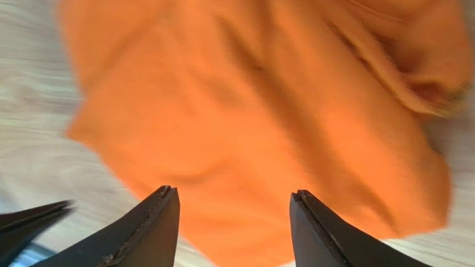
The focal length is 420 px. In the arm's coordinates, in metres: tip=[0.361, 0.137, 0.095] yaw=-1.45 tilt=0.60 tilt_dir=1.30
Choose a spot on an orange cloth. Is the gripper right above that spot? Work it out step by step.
Orange cloth: pixel (271, 18)
Going straight down, the gripper lands at: (296, 123)
Error right in the picture ≈ -0.018 m
Error up in the picture ≈ 0.042 m
Picture right, in the arm's axes = (cos(yaw), sin(yaw)) = (cos(-1.45), sin(-1.45)) = (0.121, -0.993)
Picture up, in the arm's axes = (-sin(yaw), cos(yaw)) = (0.993, 0.121)
Move = error right × picture right + error up × picture up = -0.018 × (0.121, -0.993) + 0.042 × (0.993, 0.121) = (0.040, 0.023) m
Target = tip + move = (0.361, 0.137) + (0.040, 0.023) = (0.401, 0.160) m
Distance to move = √(0.040² + 0.023²) = 0.046 m
Lined up (within 0.02 m)? 0.046 ≥ 0.02, so no
